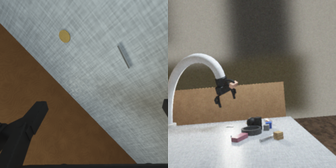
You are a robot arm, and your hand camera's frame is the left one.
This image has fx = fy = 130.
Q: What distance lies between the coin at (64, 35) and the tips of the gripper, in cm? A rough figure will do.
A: approx 18 centimeters
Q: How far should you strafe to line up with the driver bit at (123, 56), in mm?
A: 34 millimeters right, roughly.
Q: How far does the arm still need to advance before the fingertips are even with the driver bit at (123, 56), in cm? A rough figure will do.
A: Still 13 centimeters.
